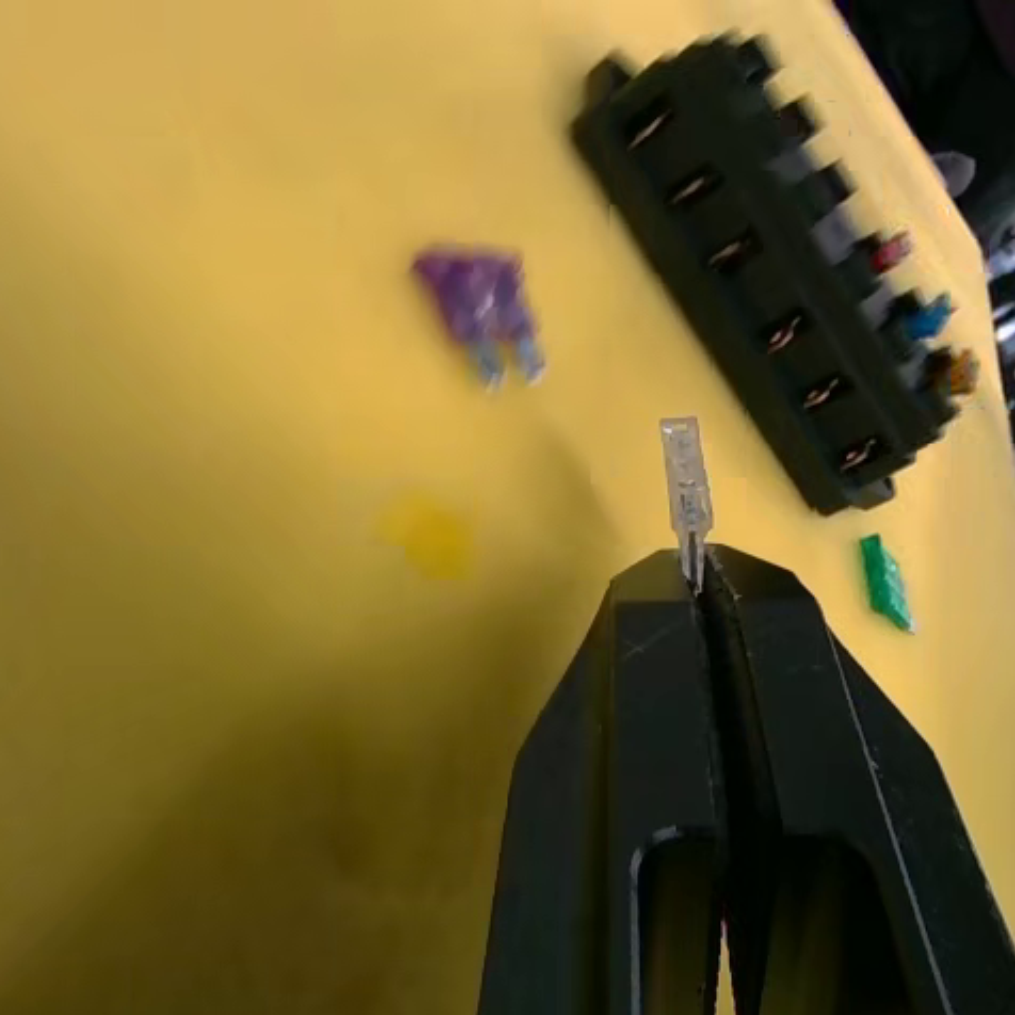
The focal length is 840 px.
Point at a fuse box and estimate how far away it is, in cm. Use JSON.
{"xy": [770, 303], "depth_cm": 16.2}
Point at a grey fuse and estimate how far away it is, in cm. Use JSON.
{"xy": [683, 480], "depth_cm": 10.2}
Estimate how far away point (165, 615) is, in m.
0.070
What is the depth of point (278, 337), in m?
0.089
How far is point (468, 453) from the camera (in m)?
0.102
